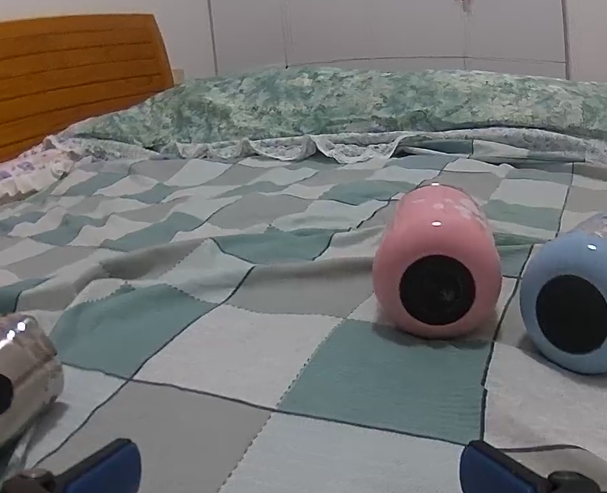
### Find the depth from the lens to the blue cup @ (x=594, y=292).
23.0 cm.

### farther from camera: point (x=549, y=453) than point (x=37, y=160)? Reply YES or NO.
NO.

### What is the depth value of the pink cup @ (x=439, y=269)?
28.4 cm.

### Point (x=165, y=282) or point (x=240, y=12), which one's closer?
Point (x=165, y=282).

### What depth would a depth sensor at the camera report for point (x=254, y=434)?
22.5 cm.

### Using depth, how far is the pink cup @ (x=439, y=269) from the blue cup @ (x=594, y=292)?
9.3 cm.

